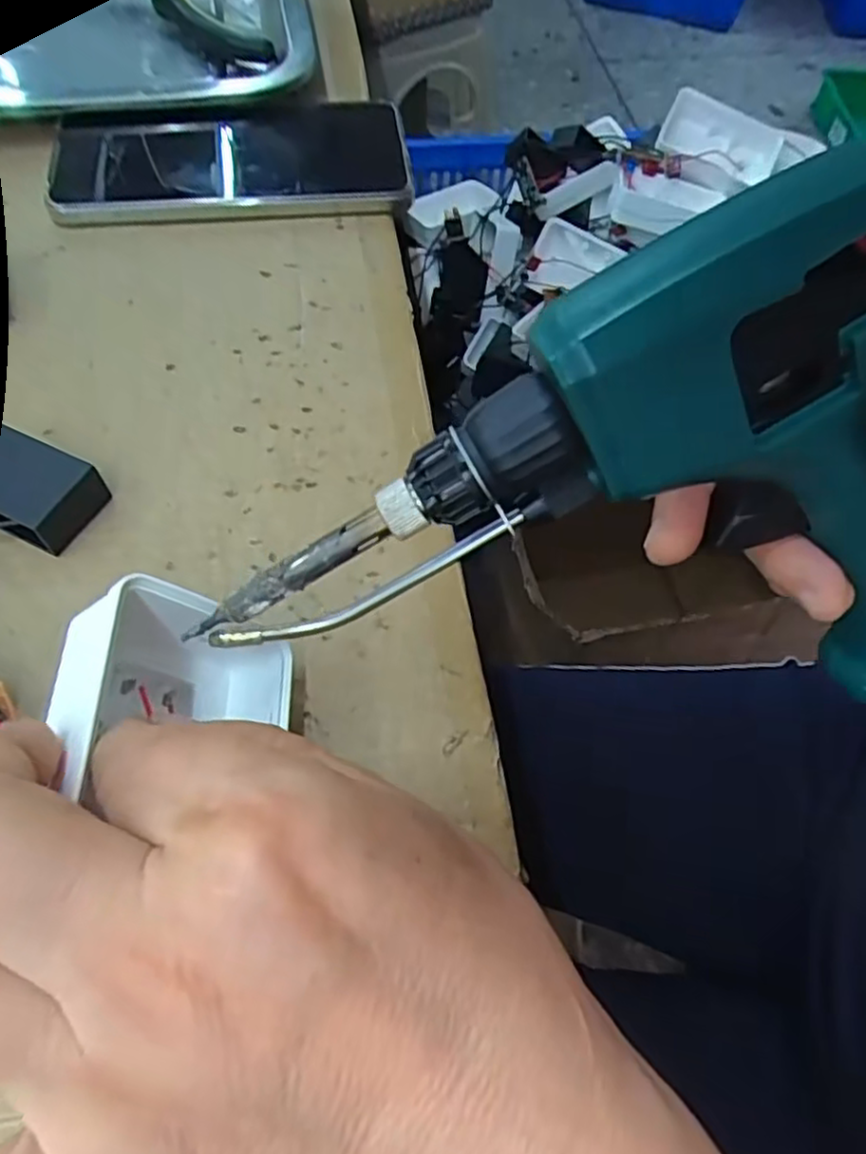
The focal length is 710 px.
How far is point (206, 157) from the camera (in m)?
0.333
